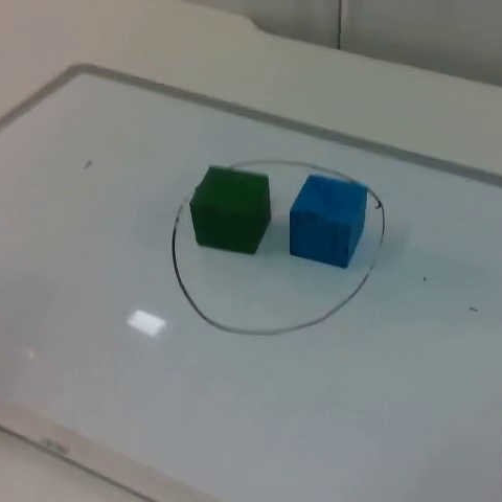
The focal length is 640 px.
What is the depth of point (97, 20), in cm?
81.1
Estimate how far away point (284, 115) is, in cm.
66.8
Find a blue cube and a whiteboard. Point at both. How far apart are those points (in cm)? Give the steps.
Blue cube: at (327, 214), depth ≈ 48.2 cm
Whiteboard: at (381, 402), depth ≈ 43.1 cm
Difference in the image plane ≈ 13.6 cm
Depth difference = 48.2 − 43.1 = 5.1 cm
Total distance = √(difference in the image plane² + depth difference²) = √(13.6² + 5.1²) = 14.5 cm
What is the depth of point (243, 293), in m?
0.50
